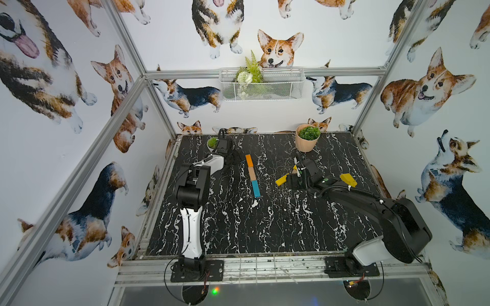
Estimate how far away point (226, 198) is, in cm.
96.0
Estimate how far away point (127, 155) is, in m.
0.800
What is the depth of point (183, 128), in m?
1.240
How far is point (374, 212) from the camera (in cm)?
48.7
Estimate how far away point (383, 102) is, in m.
1.018
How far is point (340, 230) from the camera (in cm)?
85.3
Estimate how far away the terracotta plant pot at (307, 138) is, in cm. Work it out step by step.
Actual span ≈ 13.4 cm
Edges: (295, 138), (319, 138)
Span in pixels = 319 − 295 = 24 px
Focal length ≈ 190 px
Distance from the camera = focal length × actual span / span in pixels = 190 × 13.4 / 24 = 106.1 cm
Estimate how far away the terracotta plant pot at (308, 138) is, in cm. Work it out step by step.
Actual span ≈ 16.2 cm
Edges: (308, 124), (308, 151)
Span in pixels = 151 − 124 = 27 px
Distance from the camera = focal length × actual span / span in pixels = 190 × 16.2 / 27 = 114.0 cm
